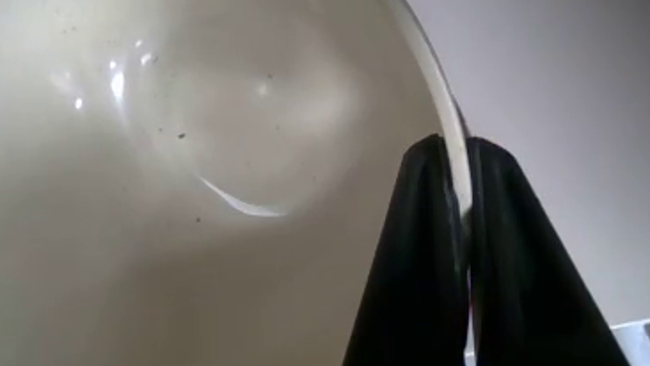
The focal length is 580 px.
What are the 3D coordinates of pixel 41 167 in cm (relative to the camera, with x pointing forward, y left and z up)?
(19.0, 8.4, 0.5)

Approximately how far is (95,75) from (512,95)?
0.451 feet

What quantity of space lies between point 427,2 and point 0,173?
0.149 m

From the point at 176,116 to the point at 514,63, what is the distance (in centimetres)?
11.8

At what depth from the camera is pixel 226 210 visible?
0.201 m

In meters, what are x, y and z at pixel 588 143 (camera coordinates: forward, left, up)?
(0.195, -0.093, 0.014)

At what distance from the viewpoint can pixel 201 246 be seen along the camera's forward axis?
0.200 meters

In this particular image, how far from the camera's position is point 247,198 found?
0.657 feet

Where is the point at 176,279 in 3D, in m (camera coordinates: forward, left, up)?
(0.197, 0.047, -0.031)

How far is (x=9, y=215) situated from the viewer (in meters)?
0.187

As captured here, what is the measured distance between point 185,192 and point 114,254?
29 mm

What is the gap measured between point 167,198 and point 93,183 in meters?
0.023

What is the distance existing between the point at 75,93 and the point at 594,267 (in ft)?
0.579

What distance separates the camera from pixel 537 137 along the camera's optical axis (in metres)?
0.199

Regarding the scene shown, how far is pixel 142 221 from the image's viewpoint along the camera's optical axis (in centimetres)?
20.1

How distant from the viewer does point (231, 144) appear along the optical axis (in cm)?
19.8

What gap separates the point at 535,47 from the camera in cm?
20.3

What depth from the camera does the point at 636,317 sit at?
18.5 centimetres
